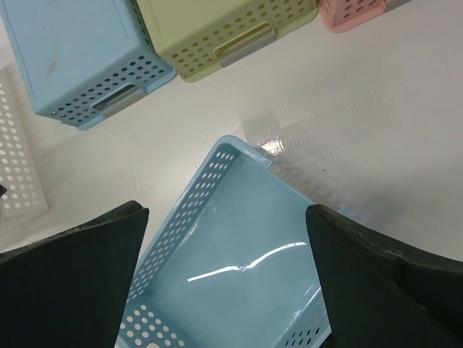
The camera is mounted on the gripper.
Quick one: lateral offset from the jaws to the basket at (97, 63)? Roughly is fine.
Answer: left by 167 millimeters
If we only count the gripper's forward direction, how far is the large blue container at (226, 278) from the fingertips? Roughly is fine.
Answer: 61 millimeters
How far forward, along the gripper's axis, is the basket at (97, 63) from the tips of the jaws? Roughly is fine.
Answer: 254 millimeters
